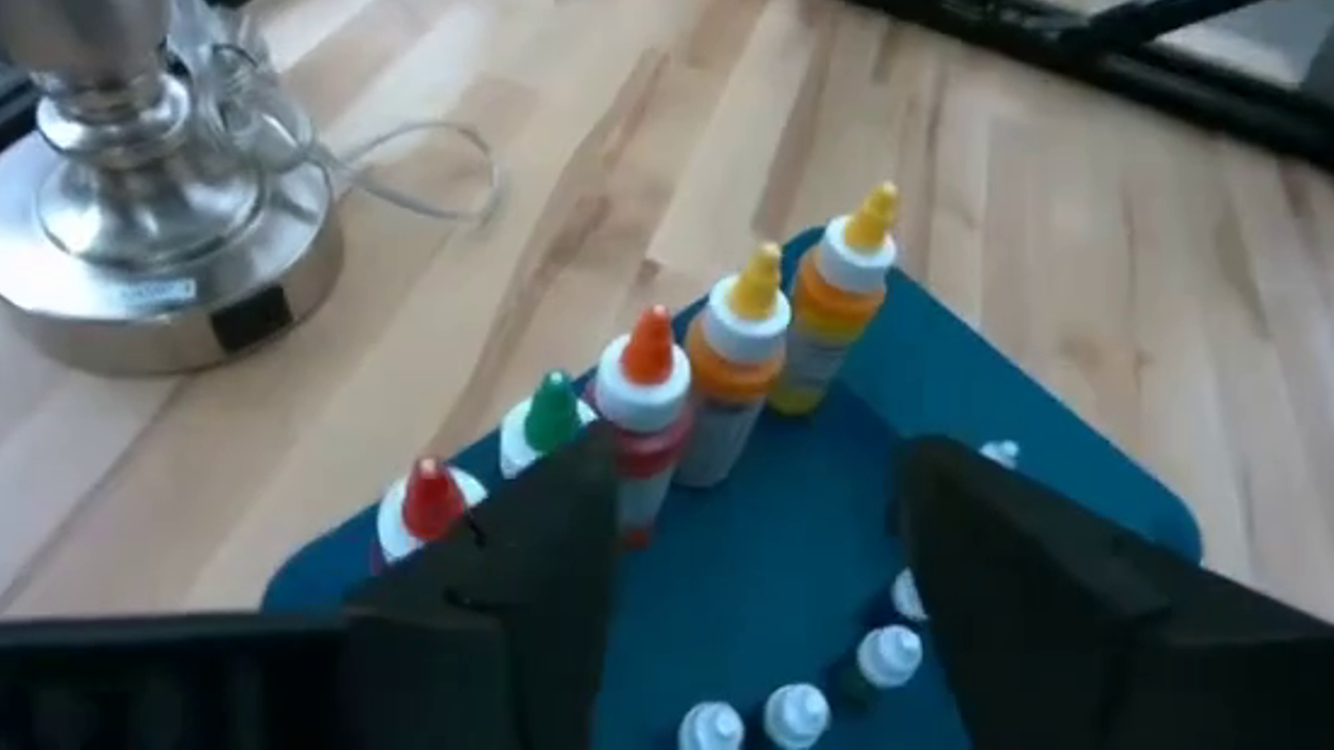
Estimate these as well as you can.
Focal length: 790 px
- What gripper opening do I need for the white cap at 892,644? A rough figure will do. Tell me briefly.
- Probably around 20 millimeters.
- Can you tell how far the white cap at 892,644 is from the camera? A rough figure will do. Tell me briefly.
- 253 millimeters or so.
